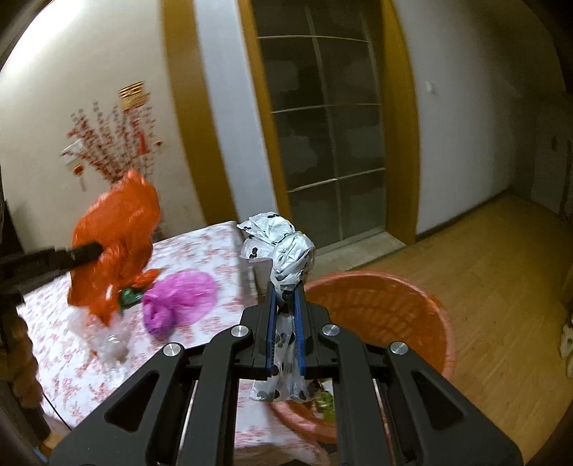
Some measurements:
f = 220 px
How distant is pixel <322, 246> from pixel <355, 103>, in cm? Around 110.6 centimetres, point to point.
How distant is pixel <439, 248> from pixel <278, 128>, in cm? Around 152.6 centimetres, point to point.
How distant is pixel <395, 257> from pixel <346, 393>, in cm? Around 169.6 centimetres, point to point.
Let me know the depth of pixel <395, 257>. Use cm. Looks like 152.5 centimetres.
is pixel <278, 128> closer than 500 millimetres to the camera Nope.
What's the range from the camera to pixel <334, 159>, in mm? About 1431 millimetres.
